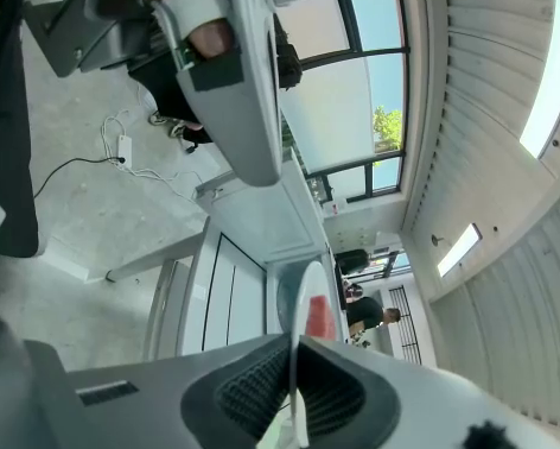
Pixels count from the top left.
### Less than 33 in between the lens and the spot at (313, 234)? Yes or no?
yes

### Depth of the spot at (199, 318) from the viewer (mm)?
Roughly 320 mm from the viewpoint.

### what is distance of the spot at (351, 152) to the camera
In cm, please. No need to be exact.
Roughly 267 cm from the viewpoint.

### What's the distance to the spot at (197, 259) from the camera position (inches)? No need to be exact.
15 in from the camera.

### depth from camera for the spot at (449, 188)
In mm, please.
Its depth is about 1925 mm.

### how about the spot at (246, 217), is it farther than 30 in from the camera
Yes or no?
no

